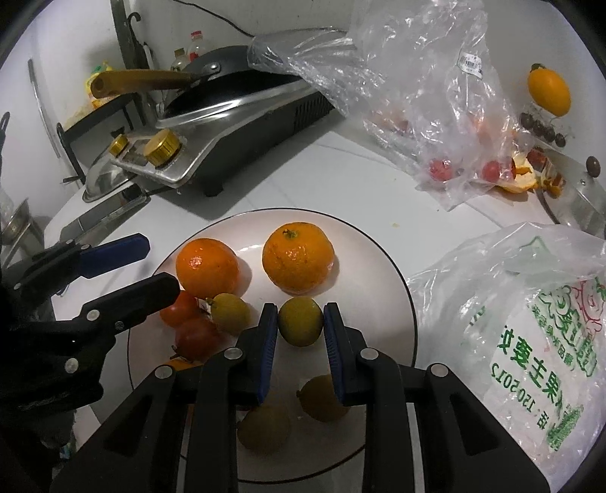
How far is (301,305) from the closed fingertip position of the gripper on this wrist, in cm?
1.4

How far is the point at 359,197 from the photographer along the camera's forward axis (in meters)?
0.226

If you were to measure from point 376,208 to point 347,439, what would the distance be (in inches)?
7.47

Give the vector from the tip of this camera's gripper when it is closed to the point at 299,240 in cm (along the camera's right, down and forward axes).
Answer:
(-0.1, -4.1, 0.4)

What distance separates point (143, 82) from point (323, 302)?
0.310 meters

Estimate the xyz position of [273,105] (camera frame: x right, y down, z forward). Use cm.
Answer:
(-3.1, -16.6, 23.5)

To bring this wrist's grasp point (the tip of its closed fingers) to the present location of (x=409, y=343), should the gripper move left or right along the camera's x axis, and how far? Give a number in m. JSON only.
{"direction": "right", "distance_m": 0.053}

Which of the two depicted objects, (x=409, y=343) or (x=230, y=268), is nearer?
(x=409, y=343)

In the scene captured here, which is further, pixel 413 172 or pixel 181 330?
pixel 413 172

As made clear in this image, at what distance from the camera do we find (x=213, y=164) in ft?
0.724

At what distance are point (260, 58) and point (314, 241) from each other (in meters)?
0.346

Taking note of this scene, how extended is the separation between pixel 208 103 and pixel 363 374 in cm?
33.9

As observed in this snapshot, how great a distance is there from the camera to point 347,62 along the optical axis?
10.59 inches

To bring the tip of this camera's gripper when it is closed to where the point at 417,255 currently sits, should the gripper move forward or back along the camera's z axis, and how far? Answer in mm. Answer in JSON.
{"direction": "forward", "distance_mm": 43}

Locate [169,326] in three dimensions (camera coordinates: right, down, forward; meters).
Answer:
(-0.094, 0.056, 0.142)

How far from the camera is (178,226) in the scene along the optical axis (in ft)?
0.778

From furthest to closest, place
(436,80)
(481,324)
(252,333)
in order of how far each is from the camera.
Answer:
(436,80) → (481,324) → (252,333)

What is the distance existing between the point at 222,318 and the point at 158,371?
0.211ft

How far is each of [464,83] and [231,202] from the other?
301 mm

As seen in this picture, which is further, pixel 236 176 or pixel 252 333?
pixel 236 176

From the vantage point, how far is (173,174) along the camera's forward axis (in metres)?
0.183

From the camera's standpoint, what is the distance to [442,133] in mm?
190

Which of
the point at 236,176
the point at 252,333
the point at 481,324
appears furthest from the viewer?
the point at 236,176

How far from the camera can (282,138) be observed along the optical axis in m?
0.315

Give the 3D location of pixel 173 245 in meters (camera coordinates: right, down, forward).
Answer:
(-0.131, -0.002, 0.217)

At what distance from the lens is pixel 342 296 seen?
0.149 meters

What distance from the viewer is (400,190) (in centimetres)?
22.6
